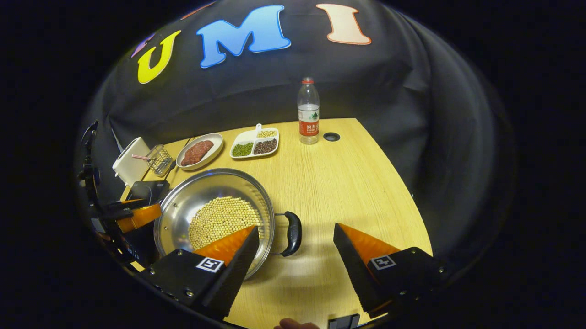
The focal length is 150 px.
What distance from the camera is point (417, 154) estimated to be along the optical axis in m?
0.519

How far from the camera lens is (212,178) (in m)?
0.279

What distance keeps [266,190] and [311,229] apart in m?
0.134

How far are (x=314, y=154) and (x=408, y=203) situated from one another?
0.267 meters

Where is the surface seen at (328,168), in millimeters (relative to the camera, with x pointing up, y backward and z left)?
(-2, -332, -81)

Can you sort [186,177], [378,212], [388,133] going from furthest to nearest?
[388,133] → [186,177] → [378,212]

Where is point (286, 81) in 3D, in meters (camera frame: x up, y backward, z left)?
(0.333, -0.412, 0.024)

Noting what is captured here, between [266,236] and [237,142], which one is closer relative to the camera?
[266,236]

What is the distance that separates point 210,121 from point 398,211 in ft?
2.305

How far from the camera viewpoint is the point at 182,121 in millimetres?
496

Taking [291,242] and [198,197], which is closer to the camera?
[291,242]

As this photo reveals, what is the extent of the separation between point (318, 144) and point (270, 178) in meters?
0.182

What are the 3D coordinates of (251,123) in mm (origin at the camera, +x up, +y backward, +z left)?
(201, -540, 169)

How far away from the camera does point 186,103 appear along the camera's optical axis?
0.431 meters

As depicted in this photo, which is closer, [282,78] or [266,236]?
[266,236]

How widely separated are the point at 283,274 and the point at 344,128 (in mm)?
494

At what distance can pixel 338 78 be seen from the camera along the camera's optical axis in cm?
39.8

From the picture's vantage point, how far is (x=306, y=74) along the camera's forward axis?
39.4cm

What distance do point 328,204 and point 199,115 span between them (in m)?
0.613

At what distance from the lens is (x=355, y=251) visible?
8.5cm

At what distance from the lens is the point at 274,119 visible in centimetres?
53.0

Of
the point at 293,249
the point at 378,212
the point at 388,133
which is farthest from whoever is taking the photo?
the point at 388,133

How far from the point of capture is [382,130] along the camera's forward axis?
526 mm
